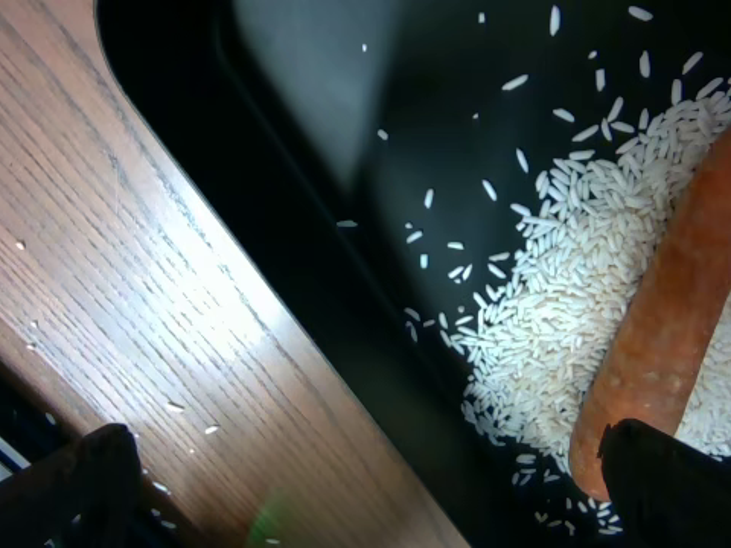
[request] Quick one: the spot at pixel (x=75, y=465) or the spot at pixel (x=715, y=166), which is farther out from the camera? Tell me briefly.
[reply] That's the spot at pixel (x=715, y=166).
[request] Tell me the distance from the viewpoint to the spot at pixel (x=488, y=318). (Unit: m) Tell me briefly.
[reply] It's about 0.17 m away.
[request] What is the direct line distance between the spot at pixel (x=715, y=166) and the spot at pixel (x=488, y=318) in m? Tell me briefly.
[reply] About 0.08 m, straight-line.
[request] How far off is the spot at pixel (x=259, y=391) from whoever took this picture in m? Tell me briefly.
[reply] Close to 0.20 m.
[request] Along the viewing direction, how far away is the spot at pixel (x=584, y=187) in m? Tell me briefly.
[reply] That's 0.15 m.
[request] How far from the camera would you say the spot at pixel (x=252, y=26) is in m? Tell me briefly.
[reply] 0.14 m, roughly.
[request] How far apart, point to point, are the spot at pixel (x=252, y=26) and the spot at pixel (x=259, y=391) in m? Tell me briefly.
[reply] Estimated: 0.13 m.
